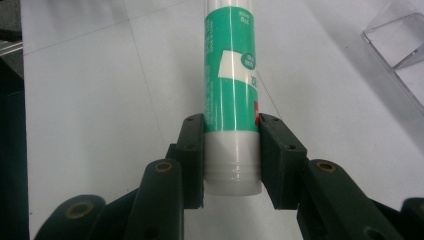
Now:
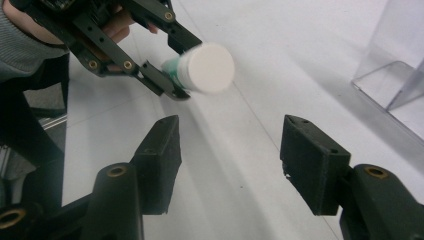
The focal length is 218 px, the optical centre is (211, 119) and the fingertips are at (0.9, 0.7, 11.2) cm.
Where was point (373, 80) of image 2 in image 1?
[387, 33]
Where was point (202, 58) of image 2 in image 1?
out of view
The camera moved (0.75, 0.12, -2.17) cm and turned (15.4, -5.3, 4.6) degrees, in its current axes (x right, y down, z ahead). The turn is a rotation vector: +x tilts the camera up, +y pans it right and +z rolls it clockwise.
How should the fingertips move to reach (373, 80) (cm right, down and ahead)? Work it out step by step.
Same point in image 1: (387, 33)
Lens distortion: small
Without the rotation = (387, 33) rotated by (-15.4, 5.3, -4.6) degrees = (402, 77)
Parallax in x = 402 - 373 = 29 px
Pixels from centre = 402 - 211 = 191 px
Depth = (focal length · move right - pixels from centre · move ahead) / parallax = (218 · 0.75 - 191 · (-2.17)) / 29 = (163.5 - (-414.47)) / 29 = 577.97 / 29 = 19.9 cm
Right of the camera = (x - centre x) · depth / focal length = (373 - 211) · 19.9 / 218 = 14.8 cm
Down from the camera = (y - centre y) · depth / focal length = (80 - 119) · 19.9 / 218 = -3.6 cm
Offset = (right, down, depth) - fingertips = (14.8, -3.6, 19.9) - (0.9, 0.7, 11.2) = (13.9, -4.3, 8.7) cm
Between the fingers? no
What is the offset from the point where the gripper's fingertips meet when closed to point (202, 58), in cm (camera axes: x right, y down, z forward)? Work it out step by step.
Same point in image 1: out of view, so can't triangulate
Estimated depth ≈ 11.2 cm
Right of the camera = (x - centre x) · depth / focal length = (202 - 211) · 11.2 / 218 = -0.5 cm
Down from the camera = (y - centre y) · depth / focal length = (58 - 119) · 11.2 / 218 = -3.1 cm
Offset = (right, down, depth) - fingertips = (-0.5, -3.1, 11.2) - (0.9, 0.7, 11.2) = (-1.4, -3.8, 0.0) cm
Between the fingers? no
